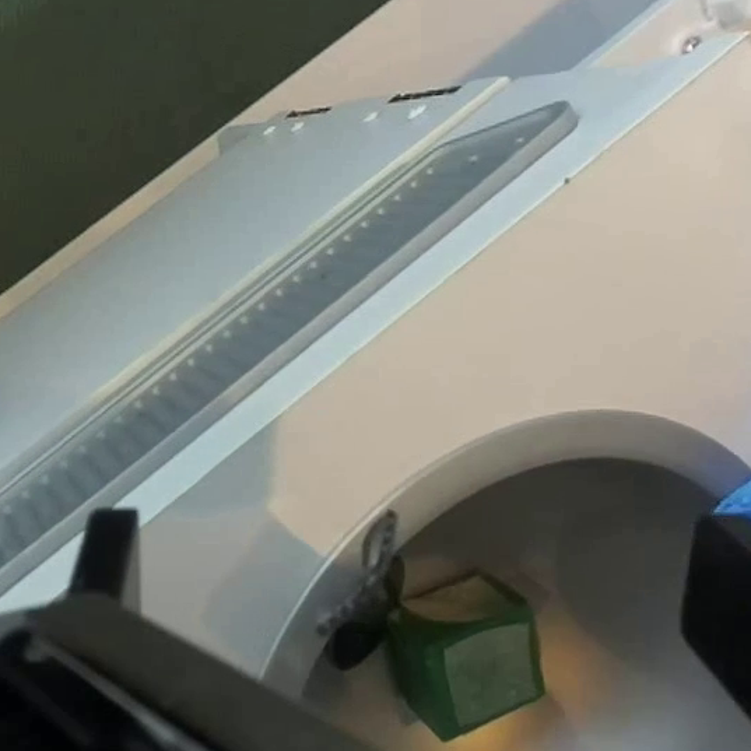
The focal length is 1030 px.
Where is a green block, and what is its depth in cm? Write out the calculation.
Pixel: (465, 652)
Opposite edges: (394, 680), (536, 632)
Span in pixels = sqrt((536 - 394)**2 + (680 - 632)**2) = 150 px
True span ~ 4.2 cm
Depth = focal length * true span / span in pixels = 1030 * 4.2 / 150 = 28.8 cm
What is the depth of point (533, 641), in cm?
28.4
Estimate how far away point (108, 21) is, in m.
0.58
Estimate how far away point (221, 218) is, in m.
0.37
